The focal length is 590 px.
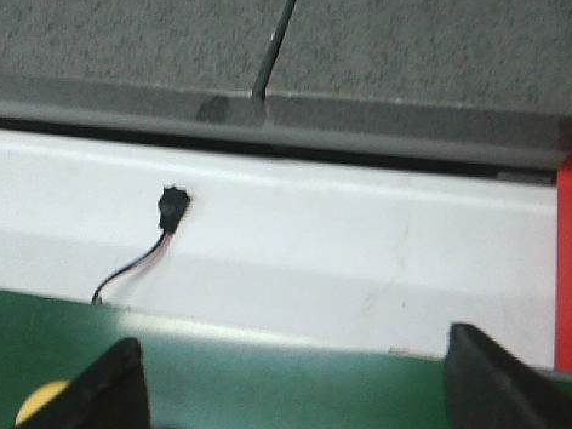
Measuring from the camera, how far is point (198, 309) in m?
0.440

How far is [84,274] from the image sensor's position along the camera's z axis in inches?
18.67

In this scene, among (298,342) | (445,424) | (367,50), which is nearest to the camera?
(445,424)

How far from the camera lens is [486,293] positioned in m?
0.408

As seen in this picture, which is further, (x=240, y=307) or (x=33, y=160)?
(x=33, y=160)

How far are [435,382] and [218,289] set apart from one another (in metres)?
0.186

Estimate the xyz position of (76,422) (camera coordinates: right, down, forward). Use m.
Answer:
(-0.029, 0.029, 0.084)

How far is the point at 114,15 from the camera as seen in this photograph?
489 mm

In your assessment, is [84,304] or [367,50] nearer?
[84,304]

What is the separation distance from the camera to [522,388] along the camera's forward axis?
8.7cm

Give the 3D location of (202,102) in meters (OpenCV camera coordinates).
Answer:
(-0.061, -0.082, 0.438)

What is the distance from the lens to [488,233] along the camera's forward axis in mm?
432

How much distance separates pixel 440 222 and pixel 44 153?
35.9 centimetres

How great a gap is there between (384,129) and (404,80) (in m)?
0.036

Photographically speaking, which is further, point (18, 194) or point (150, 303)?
point (18, 194)

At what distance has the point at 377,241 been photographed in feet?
1.456

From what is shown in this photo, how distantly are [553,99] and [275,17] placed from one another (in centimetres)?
20.9

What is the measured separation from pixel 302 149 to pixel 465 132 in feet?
0.479

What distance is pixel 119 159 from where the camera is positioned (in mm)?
532

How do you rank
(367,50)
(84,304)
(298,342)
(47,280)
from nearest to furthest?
(298,342) < (84,304) < (367,50) < (47,280)

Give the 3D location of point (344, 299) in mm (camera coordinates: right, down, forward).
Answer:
(42, 61, 423)

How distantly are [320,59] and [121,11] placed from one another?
0.180 m

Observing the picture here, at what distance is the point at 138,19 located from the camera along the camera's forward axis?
480 mm
